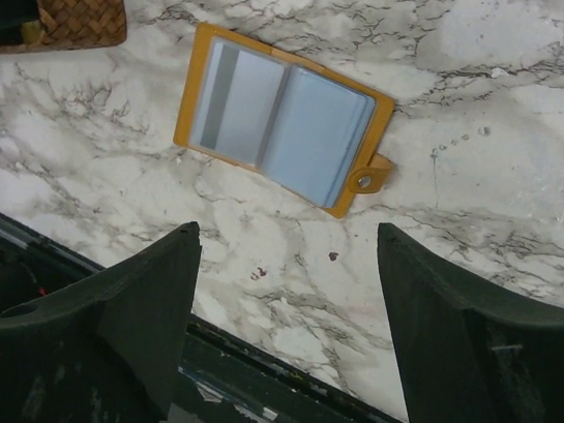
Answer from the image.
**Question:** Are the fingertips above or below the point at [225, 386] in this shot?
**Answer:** above

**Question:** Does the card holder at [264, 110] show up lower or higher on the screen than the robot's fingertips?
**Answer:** higher

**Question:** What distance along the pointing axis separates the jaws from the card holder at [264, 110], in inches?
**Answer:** 6.4 in

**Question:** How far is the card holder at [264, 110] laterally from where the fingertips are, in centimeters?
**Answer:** left: 2.4 cm

